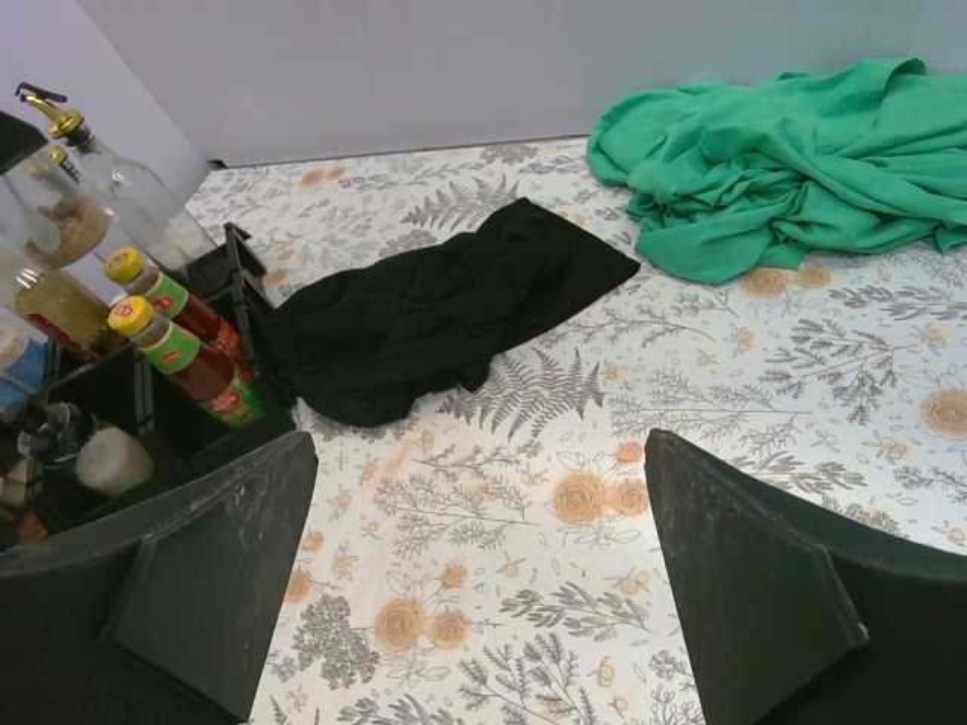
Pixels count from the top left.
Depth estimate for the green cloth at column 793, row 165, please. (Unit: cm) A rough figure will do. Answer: 51 cm
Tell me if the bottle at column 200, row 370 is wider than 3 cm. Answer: yes
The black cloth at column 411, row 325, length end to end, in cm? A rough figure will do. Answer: 36 cm
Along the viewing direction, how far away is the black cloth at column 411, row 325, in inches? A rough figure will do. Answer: 21 in
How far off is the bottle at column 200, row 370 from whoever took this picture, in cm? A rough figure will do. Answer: 52 cm
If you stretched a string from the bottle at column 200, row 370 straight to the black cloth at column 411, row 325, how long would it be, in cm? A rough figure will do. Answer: 19 cm
